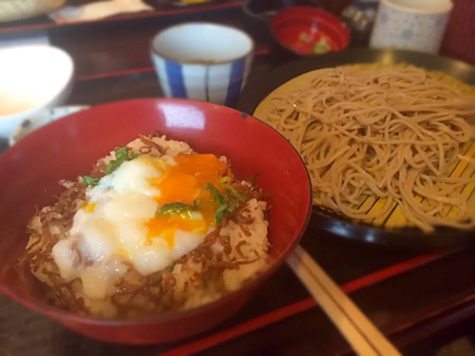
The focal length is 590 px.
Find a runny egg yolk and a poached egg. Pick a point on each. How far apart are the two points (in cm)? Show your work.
Runny egg yolk: pixel (187, 194), depth ≈ 25.1 cm
Poached egg: pixel (140, 219), depth ≈ 24.1 cm
Difference in the image plane ≈ 2.1 cm
Depth difference = 25.1 - 24.1 = 1.0 cm
Straight-line distance = √(difference in the image plane² + depth difference²) = √(2.1² + 1.0²) = 2.3 cm
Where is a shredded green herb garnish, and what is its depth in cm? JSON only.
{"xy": [113, 164], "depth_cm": 26.4}
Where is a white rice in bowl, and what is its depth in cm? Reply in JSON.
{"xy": [132, 260], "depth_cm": 23.6}
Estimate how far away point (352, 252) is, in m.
0.276
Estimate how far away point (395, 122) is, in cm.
31.6
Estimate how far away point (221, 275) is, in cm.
24.0
